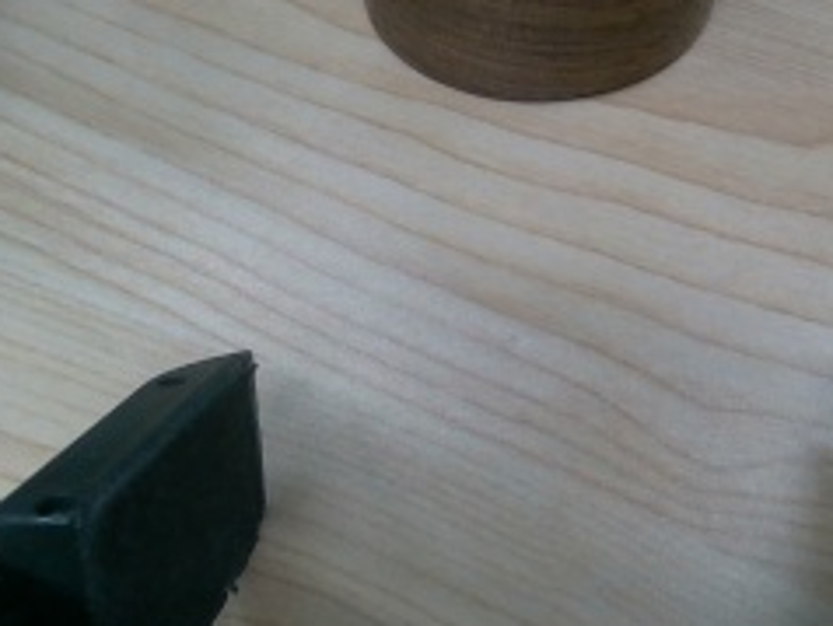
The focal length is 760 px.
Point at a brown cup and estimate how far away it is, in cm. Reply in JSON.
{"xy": [526, 22], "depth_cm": 12.1}
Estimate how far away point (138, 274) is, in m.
0.121
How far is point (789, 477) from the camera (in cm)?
10.4
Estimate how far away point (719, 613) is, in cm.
9.6
